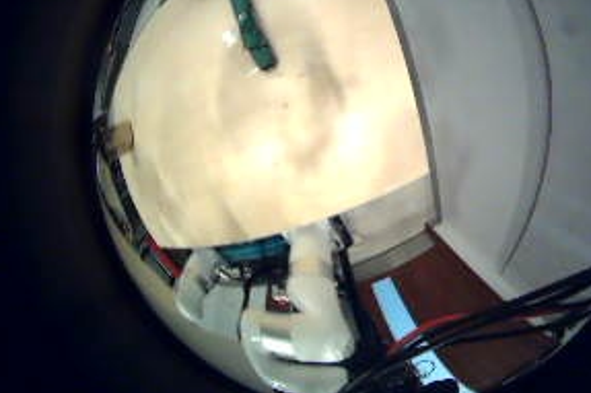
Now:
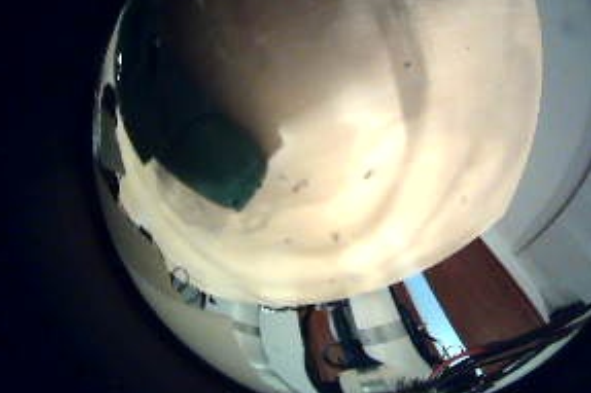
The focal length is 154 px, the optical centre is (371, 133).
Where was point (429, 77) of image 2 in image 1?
[319, 54]
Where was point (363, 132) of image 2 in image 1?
[301, 66]
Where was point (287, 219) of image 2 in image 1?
[274, 91]
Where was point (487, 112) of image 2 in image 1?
[345, 66]
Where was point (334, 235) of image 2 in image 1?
[287, 105]
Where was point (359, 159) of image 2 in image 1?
[299, 73]
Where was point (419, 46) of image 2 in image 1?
[316, 47]
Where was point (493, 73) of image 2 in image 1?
[345, 54]
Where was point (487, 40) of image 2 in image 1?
[341, 44]
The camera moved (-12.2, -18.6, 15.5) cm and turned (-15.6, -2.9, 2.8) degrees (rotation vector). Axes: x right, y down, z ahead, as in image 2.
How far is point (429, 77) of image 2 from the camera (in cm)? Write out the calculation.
Match in image 1: (319, 54)
Lens distortion: too large to triangulate
Estimated depth ≈ 6.7 cm
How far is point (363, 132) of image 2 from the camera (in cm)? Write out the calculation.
Match in image 1: (301, 66)
Lens distortion: too large to triangulate
Estimated depth ≈ 7.0 cm
